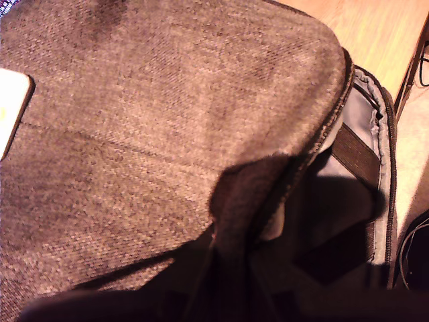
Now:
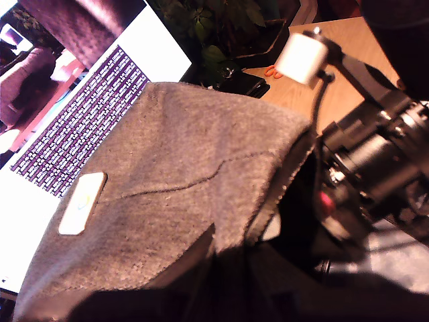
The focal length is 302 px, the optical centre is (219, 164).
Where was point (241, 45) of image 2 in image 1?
out of view
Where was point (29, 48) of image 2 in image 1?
out of view
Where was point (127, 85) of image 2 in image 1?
out of view
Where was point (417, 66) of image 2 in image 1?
out of view
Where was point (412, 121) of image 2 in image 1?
out of view
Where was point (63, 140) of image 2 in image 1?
out of view
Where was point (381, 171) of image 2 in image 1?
out of view
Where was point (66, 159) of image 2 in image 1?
out of view
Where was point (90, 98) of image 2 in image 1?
out of view
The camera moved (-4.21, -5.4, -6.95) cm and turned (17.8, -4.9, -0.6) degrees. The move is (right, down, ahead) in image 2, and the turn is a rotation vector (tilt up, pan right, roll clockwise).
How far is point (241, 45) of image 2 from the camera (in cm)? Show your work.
Match in image 1: out of view, so can't triangulate
Depth: about 74.0 cm
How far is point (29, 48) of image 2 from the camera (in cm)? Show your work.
Match in image 1: out of view, so can't triangulate
Depth: about 44.9 cm
